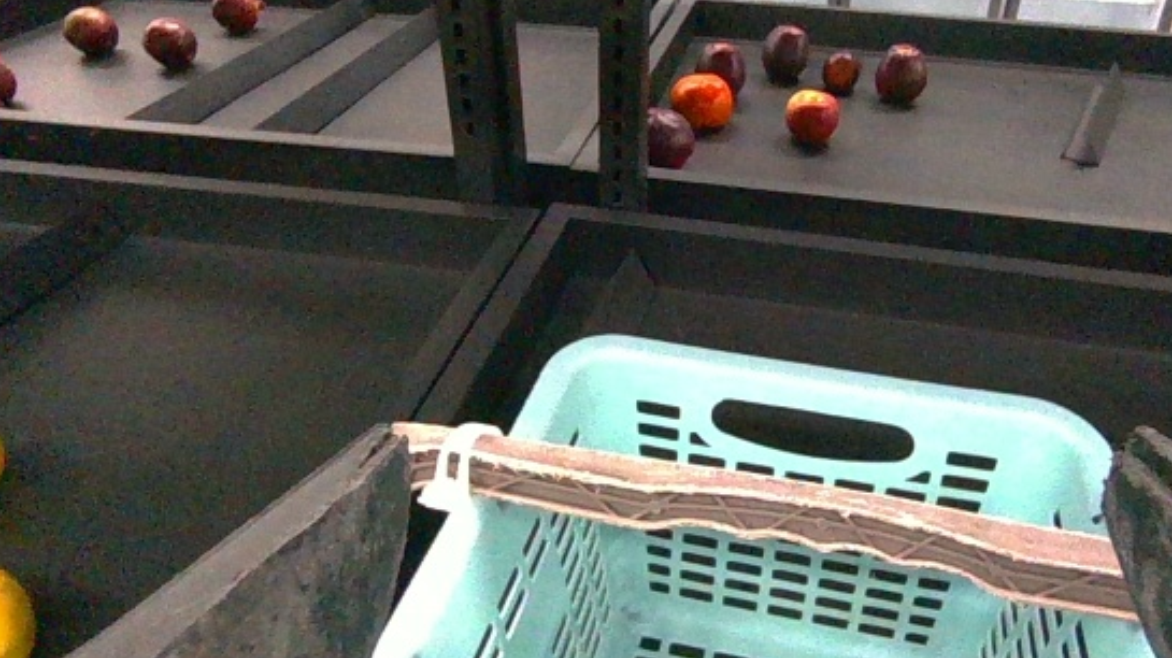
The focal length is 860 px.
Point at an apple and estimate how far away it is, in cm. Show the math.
Location: (811, 115)
Endpoints: (812, 89), (812, 151)
Size in the image = 151 - 89 = 62 px
Physical size ≈ 8.5 cm
Depth = focal length × physical size / size in the image = 860 × 8.5 / 62 = 117.9 cm
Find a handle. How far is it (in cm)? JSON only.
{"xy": [783, 502], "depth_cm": 23.4}
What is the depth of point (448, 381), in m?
0.63
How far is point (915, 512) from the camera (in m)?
0.23
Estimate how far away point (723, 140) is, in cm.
120.8
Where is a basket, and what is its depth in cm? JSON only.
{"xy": [820, 605], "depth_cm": 51.8}
